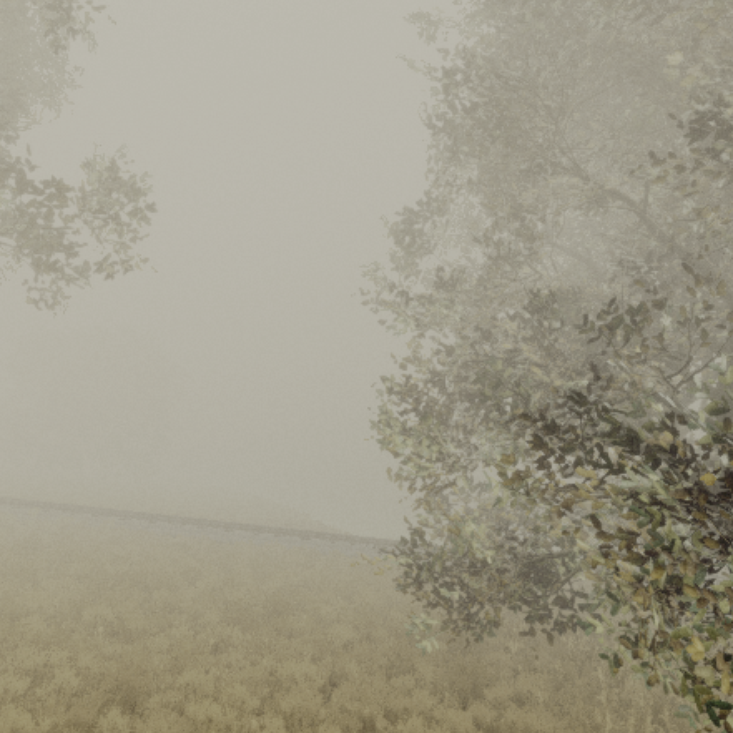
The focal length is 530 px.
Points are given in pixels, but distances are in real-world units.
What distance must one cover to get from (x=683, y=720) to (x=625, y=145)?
10327 millimetres

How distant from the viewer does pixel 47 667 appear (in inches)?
322

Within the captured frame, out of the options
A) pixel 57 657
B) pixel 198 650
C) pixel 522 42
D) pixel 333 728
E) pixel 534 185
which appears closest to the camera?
pixel 333 728

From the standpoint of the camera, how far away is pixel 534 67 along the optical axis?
34.9 feet

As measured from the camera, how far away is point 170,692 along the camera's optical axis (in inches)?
320

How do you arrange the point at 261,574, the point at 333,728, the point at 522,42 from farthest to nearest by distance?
the point at 261,574 > the point at 522,42 > the point at 333,728

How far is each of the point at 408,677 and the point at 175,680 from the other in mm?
4068

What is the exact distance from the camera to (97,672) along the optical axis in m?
8.31

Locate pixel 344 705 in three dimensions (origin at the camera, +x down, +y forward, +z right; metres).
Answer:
(5.23, 8.94, -0.42)

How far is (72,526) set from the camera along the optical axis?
70.2 feet

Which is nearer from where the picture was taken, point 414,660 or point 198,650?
point 198,650

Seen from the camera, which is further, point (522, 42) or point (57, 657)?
point (522, 42)

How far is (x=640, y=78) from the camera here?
437 inches

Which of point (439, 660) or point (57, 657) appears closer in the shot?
point (57, 657)

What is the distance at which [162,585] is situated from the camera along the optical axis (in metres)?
14.1

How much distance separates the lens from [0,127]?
9.41 metres

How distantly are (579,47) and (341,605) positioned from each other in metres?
14.3

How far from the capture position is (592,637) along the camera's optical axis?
45.0 feet

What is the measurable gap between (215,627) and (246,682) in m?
2.16

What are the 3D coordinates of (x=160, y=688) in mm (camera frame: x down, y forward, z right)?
(5080, 8752, -3346)

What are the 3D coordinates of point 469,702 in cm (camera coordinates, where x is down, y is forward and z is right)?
(566, 1003, 167)
